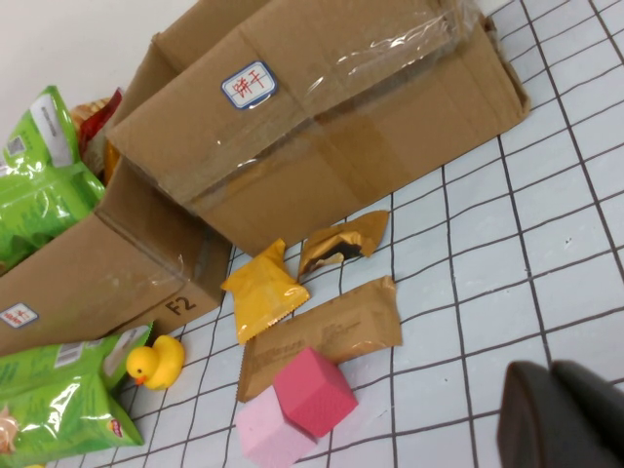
camera to the spot at pixel (102,174) distance pls
22.1 in
How far is the spot at pixel (292,264) from me, looking through this camera?
20.6 in
Estimate the distance between the camera and the spot at pixel (100,292).
21.2 in
Estimate how far from the lens the spot at pixel (387,243) is.
18.6 in
what is distance between the spot at pixel (102,174) and the spot at pixel (387,243)
11.1 in
Could you work out the distance between the spot at pixel (136,369) and the spot at pixel (494,63)?
14.9 in
the depth at the spot at pixel (136,369)?
20.2 in
